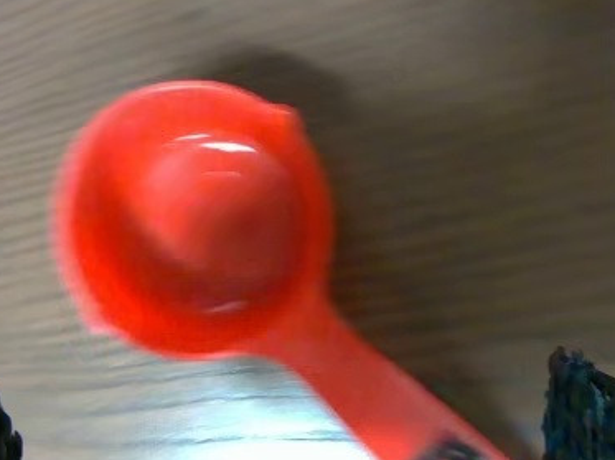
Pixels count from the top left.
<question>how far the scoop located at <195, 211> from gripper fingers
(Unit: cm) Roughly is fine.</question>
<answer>7</answer>
